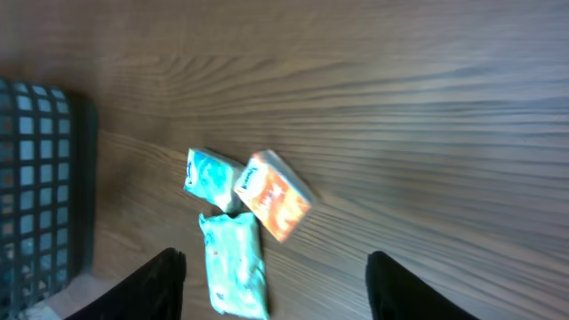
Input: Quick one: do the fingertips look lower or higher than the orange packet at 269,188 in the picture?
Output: lower
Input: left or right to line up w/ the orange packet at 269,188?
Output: left
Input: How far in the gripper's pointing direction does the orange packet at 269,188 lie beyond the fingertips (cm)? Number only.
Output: 16.7
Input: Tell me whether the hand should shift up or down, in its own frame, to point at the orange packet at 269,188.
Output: down
